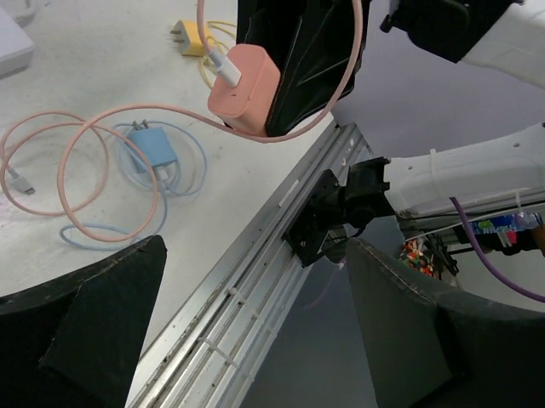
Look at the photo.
Side of the yellow plug @ (184, 31) the gripper is on (as seen in the image): right
The correct sideways move for the gripper to line up with the white power strip @ (15, 44) is to the left.
Along the camera's depth axis, the white power strip @ (15, 44) relative to the yellow plug @ (184, 31) is closer.
